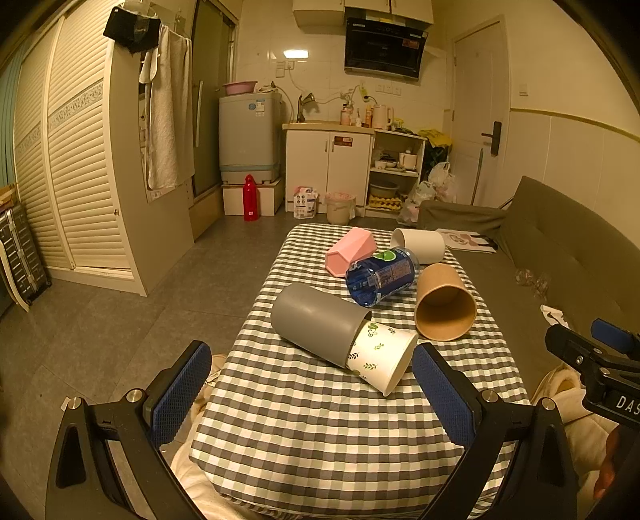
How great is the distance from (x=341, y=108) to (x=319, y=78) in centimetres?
38.7

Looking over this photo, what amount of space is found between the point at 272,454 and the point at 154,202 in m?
1.338

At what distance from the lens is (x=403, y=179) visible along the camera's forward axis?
2.101 metres

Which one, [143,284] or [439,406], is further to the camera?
[143,284]

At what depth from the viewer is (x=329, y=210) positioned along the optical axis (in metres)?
1.878

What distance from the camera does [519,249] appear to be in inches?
35.33

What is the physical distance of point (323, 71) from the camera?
1.761m

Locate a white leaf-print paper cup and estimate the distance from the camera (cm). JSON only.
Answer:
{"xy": [385, 353], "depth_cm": 21.2}

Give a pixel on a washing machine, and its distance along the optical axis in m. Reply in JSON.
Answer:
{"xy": [247, 136], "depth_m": 1.714}

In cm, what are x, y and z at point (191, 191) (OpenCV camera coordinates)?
(-84.1, -57.4, 151.8)

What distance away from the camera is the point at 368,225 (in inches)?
78.90

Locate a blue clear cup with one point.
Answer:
[380, 276]

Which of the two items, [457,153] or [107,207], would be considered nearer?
[107,207]

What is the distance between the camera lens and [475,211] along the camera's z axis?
1130mm

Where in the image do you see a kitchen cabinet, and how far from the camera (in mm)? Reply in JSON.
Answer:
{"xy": [328, 168], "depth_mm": 1938}

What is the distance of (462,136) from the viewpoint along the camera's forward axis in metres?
1.615

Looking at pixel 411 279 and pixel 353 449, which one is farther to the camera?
pixel 411 279

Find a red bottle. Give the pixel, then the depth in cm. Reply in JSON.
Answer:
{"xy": [249, 198], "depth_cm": 190.1}

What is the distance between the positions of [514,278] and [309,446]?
3.607ft

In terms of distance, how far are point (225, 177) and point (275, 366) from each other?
6.661ft

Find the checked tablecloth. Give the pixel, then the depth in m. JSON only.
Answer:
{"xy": [320, 432], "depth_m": 0.197}

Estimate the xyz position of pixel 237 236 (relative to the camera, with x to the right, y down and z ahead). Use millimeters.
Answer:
(-533, -270, 1733)

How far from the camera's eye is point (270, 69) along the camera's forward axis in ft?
5.791
